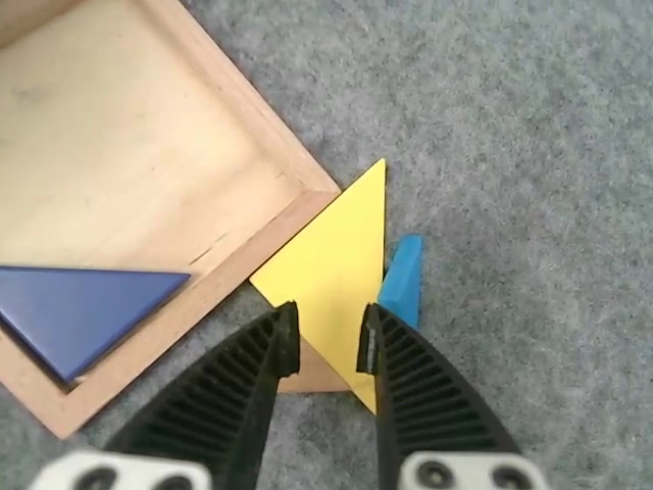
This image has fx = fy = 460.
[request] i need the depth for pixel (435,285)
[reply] ~187 mm
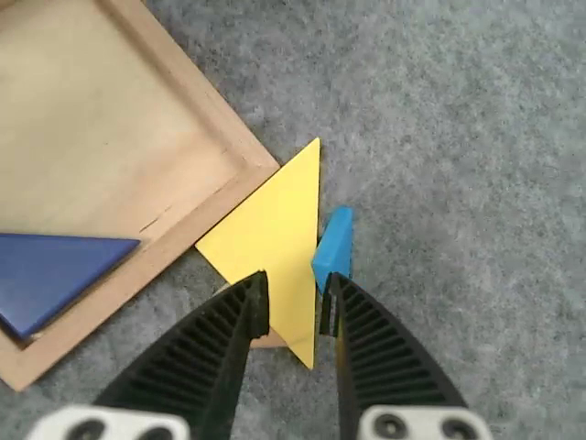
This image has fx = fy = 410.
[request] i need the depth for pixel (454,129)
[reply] ~211 mm
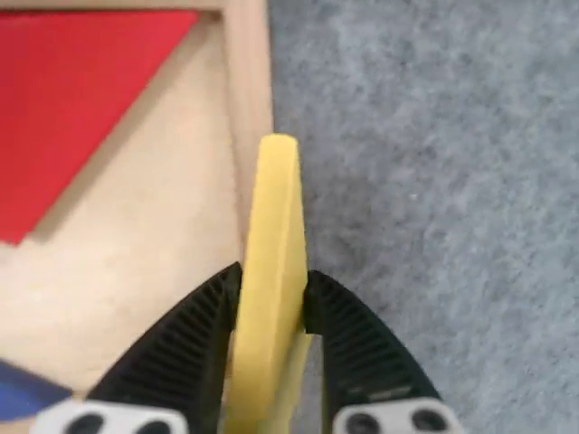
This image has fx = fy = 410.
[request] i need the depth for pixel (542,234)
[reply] ~154 mm
